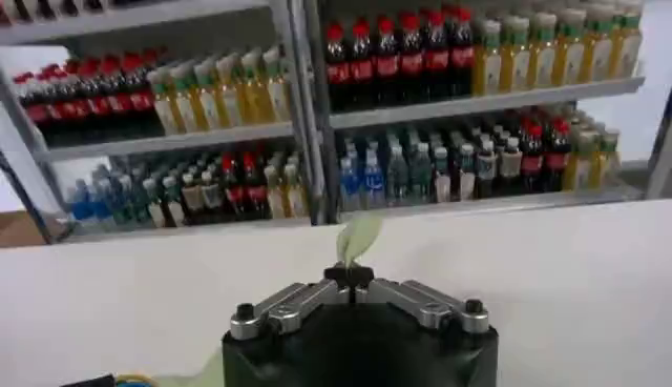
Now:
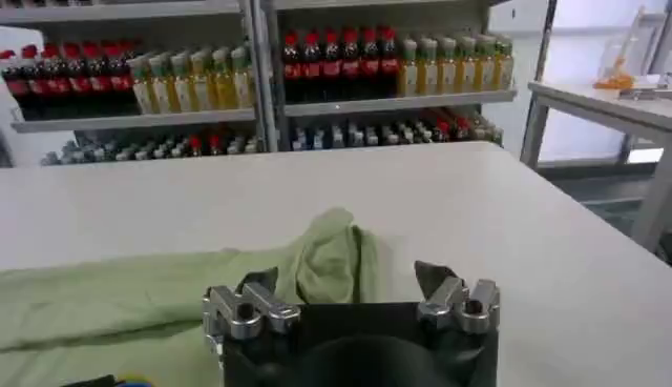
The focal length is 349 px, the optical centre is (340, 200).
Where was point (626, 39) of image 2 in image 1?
out of view
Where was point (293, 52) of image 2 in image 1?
[338, 48]
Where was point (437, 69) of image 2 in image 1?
[528, 57]
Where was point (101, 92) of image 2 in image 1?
[121, 112]
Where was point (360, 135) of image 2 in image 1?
[425, 146]
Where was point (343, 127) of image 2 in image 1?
[403, 137]
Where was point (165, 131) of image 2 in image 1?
[195, 151]
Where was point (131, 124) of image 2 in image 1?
[156, 147]
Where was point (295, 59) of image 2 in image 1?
[341, 57]
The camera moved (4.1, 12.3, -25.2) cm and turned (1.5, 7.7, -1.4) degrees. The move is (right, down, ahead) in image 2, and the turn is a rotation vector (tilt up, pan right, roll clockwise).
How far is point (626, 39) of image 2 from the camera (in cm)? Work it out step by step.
Same point in image 1: out of view, so can't triangulate
Depth by eye ~ 100.9 cm
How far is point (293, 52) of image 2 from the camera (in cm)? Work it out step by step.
Same point in image 1: (338, 48)
Lens distortion: small
Corrected for the turn = (338, 48) rotated by (-1.5, -7.7, 1.4) degrees = (295, 57)
Disparity in y = 57 - 52 = 5 px, too small to triangulate
Depth by eye ~ 123.7 cm
